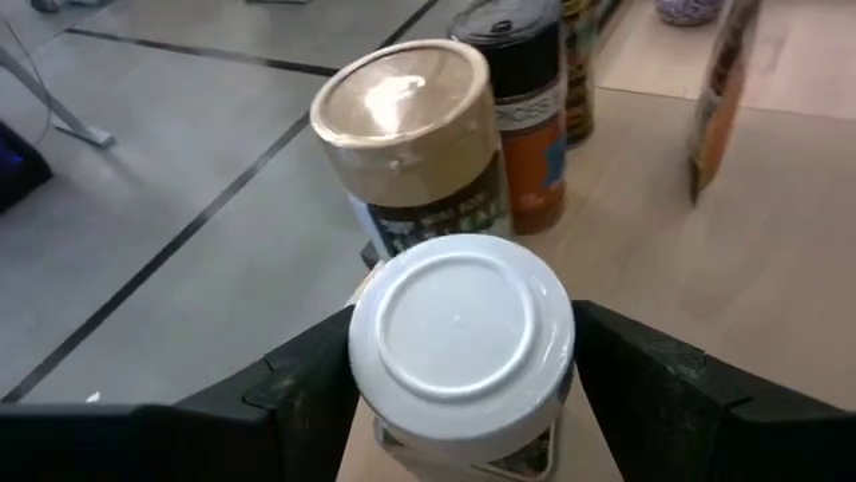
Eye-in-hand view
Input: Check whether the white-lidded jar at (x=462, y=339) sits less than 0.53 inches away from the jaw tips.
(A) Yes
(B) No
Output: B
